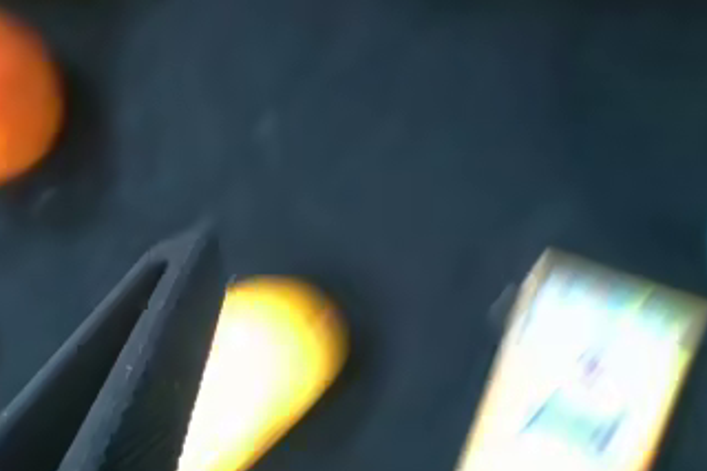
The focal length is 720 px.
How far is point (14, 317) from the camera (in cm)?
34.1
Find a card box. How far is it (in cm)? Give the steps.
Location: (582, 412)
Endpoints: (489, 378), (660, 444)
Size in pixels = sqrt((660 - 489)**2 + (444 - 378)**2) = 183 px
Physical size ~ 6.5 cm
Distance from the camera = focal length * physical size / size in pixels = 720 * 6.5 / 183 = 25.6 cm
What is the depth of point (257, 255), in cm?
30.5
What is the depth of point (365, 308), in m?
0.294
